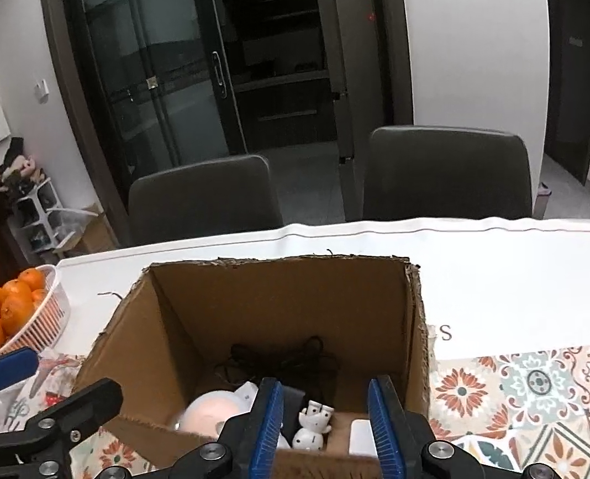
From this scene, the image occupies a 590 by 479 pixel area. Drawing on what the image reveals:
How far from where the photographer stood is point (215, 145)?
4.969 feet

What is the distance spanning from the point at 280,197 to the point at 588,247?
2.083m

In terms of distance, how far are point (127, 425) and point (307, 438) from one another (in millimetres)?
150

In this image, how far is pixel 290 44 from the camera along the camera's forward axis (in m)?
2.878

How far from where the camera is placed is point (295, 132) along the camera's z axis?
318.2 centimetres

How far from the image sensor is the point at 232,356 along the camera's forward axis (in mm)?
332

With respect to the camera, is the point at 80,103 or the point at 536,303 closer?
the point at 536,303

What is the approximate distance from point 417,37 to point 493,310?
1088 mm

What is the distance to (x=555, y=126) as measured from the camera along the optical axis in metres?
2.479

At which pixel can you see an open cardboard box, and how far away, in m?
(136,349), 0.258 m

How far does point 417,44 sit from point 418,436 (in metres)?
1.304

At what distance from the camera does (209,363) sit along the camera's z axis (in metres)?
0.354

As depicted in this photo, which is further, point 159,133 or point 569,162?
point 569,162

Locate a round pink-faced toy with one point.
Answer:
[208,410]

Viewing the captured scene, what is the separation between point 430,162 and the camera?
0.670m

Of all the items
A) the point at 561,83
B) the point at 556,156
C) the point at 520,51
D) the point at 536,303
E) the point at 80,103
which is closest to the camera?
the point at 536,303

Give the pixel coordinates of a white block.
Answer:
(360, 435)

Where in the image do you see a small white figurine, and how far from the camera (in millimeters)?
(313,424), 255 millimeters

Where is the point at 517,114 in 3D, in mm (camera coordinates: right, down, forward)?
(861, -550, 1093)

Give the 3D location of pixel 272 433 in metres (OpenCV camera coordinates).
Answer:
(-0.008, 0.056, 0.087)

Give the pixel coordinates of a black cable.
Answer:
(285, 355)

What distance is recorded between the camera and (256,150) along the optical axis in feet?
10.980
